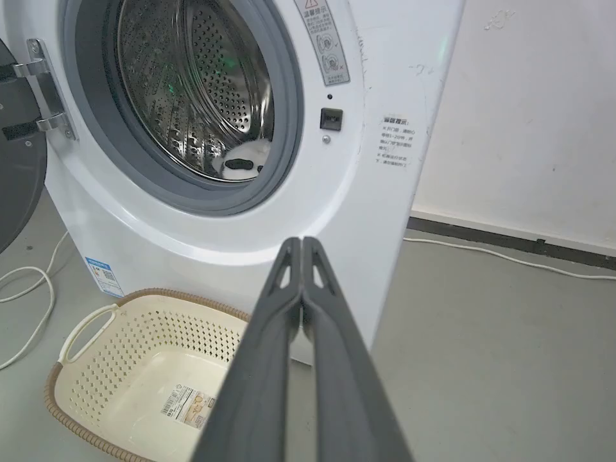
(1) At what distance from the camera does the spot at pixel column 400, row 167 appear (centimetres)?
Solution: ~35.0 centimetres
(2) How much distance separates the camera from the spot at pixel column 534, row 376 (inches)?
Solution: ~25.0 inches
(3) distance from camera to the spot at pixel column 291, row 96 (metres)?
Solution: ~0.367 metres
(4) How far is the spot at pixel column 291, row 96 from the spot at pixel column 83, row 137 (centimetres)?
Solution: ~36.9 centimetres
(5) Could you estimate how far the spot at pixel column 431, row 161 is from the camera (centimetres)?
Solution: ~87.3 centimetres
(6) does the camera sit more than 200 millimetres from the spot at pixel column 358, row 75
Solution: Yes
